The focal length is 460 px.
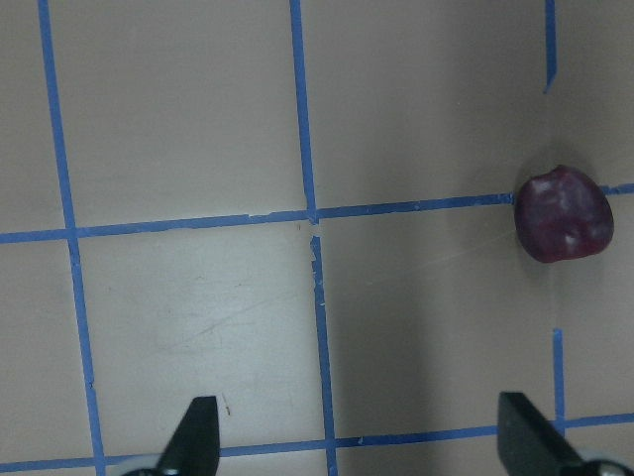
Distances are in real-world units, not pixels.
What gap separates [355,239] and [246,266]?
0.366 ft

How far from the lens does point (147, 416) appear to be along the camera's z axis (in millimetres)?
471

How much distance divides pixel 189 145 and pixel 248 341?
0.203 metres

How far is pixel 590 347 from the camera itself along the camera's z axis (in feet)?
1.539

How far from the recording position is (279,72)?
440 millimetres

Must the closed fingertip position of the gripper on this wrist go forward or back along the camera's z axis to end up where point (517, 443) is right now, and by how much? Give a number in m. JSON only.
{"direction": "back", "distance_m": 0.030}

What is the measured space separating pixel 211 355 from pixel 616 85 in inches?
18.89

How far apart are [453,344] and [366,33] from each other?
0.318 metres

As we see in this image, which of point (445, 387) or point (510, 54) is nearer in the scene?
point (510, 54)

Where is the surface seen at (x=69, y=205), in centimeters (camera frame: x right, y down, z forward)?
(-24.5, -3.3, 45.0)

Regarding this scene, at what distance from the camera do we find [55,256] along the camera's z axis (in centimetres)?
45.5

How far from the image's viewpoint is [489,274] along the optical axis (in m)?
0.461

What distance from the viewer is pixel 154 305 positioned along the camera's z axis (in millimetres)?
461

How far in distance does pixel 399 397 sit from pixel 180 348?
0.750 ft

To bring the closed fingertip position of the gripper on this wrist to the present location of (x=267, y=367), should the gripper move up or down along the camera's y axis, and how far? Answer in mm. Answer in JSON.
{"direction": "down", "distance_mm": 72}

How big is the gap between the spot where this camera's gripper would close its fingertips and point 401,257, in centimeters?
30.9

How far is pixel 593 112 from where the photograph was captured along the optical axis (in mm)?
447

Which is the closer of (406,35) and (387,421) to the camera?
(406,35)

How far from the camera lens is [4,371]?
465 mm

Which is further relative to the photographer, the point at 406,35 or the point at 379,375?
the point at 379,375

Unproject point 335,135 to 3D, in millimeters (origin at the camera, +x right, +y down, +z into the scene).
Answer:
(15, -101, 447)

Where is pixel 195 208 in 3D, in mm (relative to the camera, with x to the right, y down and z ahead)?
(-122, -31, 452)

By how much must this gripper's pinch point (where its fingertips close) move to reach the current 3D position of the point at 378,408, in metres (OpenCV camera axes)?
(0.048, 0.116, 0.313)

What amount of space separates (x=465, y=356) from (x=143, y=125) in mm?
393

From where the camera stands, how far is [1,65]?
0.436 metres
